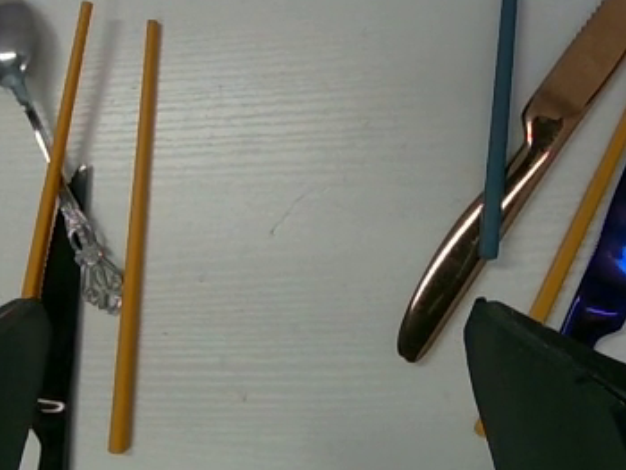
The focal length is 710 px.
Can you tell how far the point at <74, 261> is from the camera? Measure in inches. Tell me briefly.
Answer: About 11.9 in.
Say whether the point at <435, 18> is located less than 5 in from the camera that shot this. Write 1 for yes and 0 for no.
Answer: 0
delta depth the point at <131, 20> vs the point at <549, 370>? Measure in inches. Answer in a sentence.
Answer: It's 7.8 in farther away.
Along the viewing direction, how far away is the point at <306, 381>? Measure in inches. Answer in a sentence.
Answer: The point at <306, 381> sits about 11.1 in away.
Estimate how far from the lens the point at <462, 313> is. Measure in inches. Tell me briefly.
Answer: 10.7 in or so.
